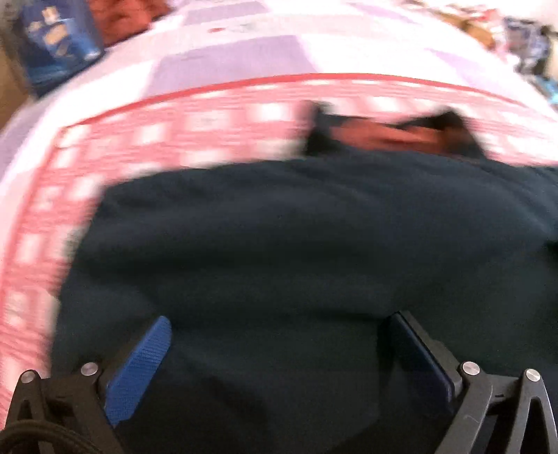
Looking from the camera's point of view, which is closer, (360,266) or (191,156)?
(360,266)

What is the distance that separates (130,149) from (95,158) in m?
0.07

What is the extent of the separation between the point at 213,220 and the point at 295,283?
4.7 cm

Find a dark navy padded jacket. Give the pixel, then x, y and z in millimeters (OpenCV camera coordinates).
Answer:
[296,227], at (10, -3, 96)

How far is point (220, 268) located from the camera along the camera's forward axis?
0.10 meters

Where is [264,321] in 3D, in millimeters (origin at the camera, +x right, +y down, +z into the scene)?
(-4, 37, 89)

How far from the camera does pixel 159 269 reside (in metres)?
0.10

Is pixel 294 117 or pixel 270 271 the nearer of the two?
pixel 270 271

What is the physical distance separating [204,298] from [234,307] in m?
0.01

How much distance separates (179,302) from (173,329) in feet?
0.05

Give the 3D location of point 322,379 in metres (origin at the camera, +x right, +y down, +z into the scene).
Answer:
(0.019, 0.058, 0.073)

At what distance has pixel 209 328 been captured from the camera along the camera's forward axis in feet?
0.29

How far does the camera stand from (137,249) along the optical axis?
9.5 centimetres

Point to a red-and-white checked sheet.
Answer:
(174,129)

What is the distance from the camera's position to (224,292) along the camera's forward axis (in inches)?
3.60

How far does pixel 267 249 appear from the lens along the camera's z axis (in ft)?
0.31

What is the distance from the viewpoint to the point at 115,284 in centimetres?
9.3

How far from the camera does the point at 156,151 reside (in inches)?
8.77
